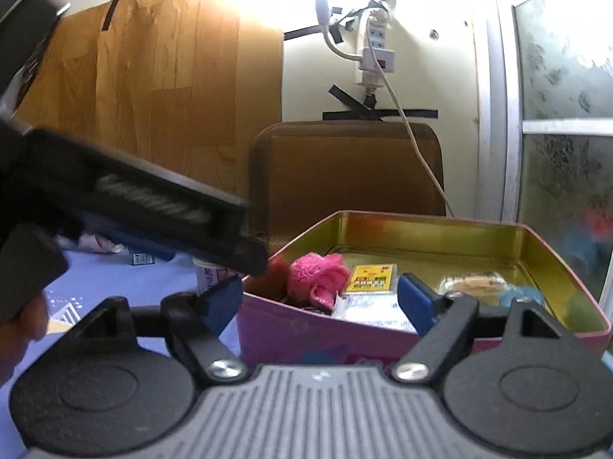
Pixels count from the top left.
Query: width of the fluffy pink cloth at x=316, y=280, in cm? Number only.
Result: 5.9
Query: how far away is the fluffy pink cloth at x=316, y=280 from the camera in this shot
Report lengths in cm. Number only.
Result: 30.0
